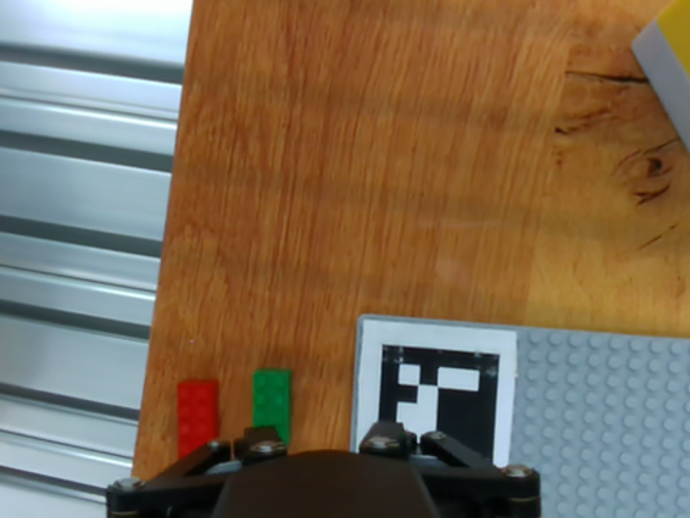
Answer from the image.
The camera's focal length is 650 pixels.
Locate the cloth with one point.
No cloth in this image
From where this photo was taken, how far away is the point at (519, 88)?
0.277 m
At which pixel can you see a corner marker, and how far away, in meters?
(439, 389), 0.281 m
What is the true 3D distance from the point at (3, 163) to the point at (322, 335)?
0.171 m
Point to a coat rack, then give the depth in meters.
No coat rack visible
